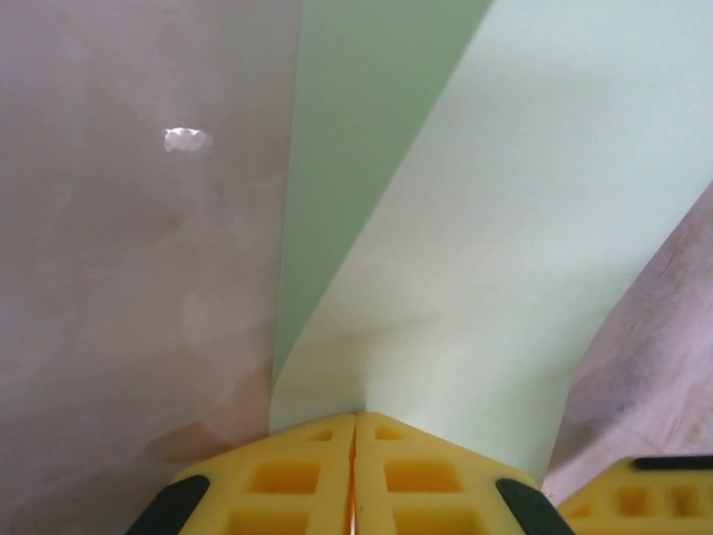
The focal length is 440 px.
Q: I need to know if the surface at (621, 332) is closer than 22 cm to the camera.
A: Yes.
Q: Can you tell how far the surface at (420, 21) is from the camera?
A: Around 6.8 cm.
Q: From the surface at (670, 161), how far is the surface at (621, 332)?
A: Around 5.9 cm.
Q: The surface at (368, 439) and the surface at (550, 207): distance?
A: Around 6.8 cm.
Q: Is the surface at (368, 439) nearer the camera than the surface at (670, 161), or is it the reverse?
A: The surface at (368, 439).
